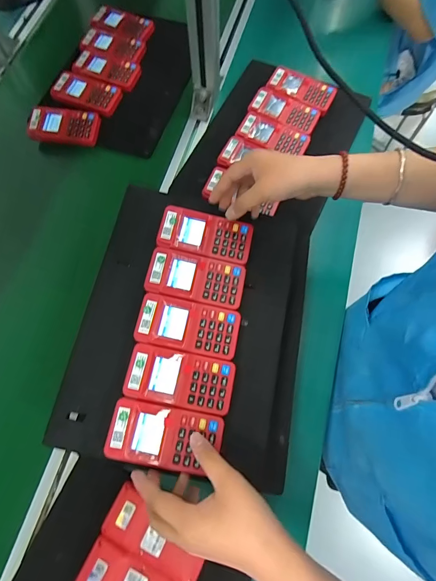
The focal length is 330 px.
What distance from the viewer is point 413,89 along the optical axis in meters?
0.81

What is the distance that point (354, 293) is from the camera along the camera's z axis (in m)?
0.79

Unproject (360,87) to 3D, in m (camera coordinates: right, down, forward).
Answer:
(0.367, -0.524, 0.845)

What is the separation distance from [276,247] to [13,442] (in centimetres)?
66.2

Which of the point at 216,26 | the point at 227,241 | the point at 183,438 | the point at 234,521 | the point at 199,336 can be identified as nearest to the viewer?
the point at 234,521

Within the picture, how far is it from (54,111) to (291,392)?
2.036 feet

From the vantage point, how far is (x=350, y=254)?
21.53 inches

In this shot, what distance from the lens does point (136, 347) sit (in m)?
0.38

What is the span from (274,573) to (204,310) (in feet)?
0.84

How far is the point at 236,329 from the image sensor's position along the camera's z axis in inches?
15.91

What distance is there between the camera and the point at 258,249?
0.45 metres

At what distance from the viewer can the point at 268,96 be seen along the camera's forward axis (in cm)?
59.0

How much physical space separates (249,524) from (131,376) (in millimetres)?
186

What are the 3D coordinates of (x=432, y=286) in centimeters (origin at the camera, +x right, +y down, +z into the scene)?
(20.3, -0.4, 31.0)

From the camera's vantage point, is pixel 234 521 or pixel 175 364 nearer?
pixel 234 521

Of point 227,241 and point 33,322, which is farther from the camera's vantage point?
point 33,322

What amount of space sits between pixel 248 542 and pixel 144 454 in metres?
0.13

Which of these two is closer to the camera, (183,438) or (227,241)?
(183,438)

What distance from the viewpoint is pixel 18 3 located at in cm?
77.2

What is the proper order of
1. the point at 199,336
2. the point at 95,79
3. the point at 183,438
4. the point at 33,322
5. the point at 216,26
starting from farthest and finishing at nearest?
the point at 33,322 > the point at 95,79 > the point at 216,26 > the point at 199,336 > the point at 183,438

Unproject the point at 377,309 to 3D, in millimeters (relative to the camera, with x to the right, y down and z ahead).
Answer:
(195, 24, 401)

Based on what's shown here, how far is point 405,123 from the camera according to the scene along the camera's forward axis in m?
1.02

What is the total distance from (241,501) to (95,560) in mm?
212
